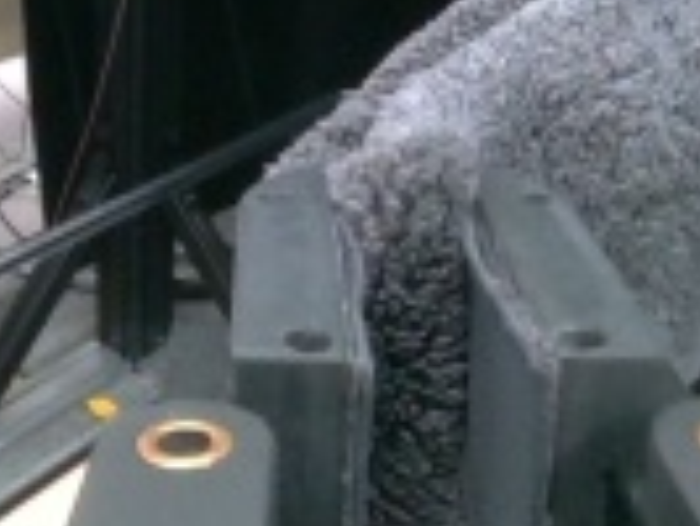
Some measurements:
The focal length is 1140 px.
The depth at the spot at pixel column 50, row 365 is 1606 millimetres.
The depth at the spot at pixel column 318, row 512 is 82 millimetres.
The depth of the spot at pixel column 50, row 18 is 1347 millimetres.
Behind the spot at pixel column 576, row 465, at a greater camera distance, sits the spot at pixel column 292, row 60, by 1360 millimetres.
Looking through the camera, the spot at pixel column 339, row 470 is about 82 millimetres away.
